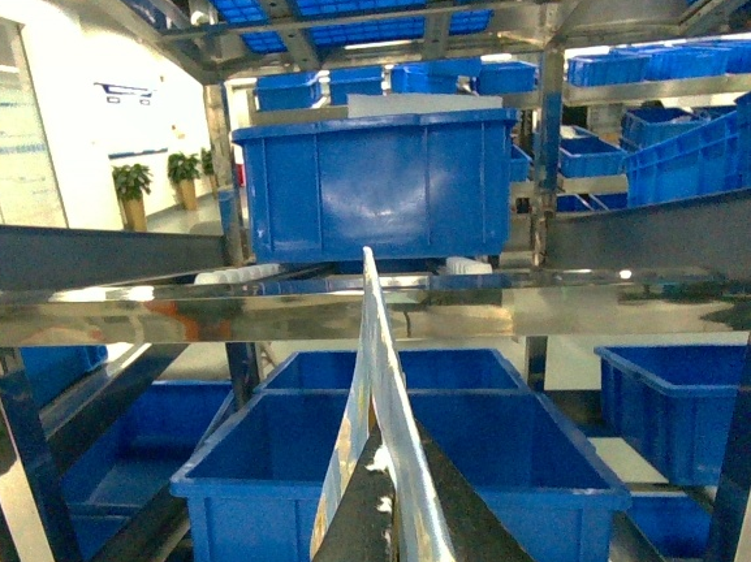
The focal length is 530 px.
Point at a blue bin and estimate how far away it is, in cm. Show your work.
Location: (329, 182)
Opposite edges: (248, 194), (508, 181)
Apparent span = √((508 - 248)² + (194 - 181)²) = 260 px
Actual span ≈ 32.6 cm
Depth = focal length × actual span / apparent span = 530 × 32.6 / 260 = 66.5 cm
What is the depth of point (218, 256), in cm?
108.1
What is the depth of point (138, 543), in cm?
72.4
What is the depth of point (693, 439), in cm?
83.7
